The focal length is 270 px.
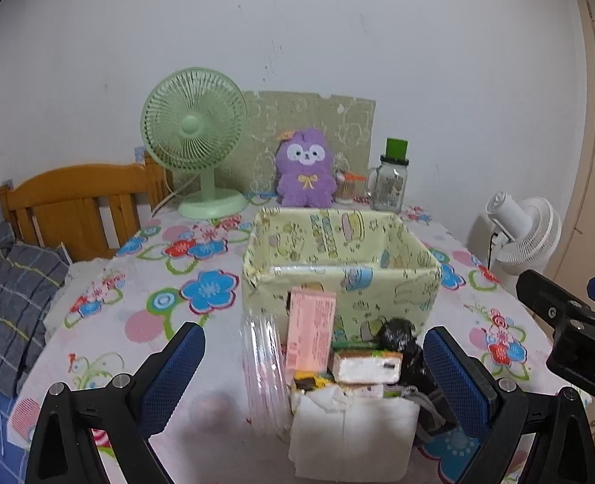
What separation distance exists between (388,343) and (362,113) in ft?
2.064

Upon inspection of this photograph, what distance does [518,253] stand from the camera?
622 millimetres

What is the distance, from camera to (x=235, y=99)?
0.451 meters

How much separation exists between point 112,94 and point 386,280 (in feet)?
2.834

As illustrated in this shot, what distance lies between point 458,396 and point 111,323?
14.60 inches

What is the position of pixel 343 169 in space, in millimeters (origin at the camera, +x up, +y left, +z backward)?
(205, -130, -732)

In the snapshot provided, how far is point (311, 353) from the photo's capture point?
0.750ft

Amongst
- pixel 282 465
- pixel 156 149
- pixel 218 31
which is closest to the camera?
pixel 282 465

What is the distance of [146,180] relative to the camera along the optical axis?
0.664 metres

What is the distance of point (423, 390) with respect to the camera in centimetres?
20.5

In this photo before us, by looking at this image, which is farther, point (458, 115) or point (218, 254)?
point (458, 115)

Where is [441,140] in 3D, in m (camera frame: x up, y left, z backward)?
(0.317, -0.435, -0.692)

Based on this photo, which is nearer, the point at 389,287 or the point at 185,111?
the point at 389,287

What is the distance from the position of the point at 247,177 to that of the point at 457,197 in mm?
683

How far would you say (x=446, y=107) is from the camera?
64.4cm

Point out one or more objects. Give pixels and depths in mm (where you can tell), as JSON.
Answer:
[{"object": "flowered tablecloth", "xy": [207, 293], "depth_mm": 352}, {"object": "yellow fabric box", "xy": [341, 266]}]

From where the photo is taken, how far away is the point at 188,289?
35.7cm

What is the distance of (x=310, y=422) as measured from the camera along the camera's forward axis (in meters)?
0.150
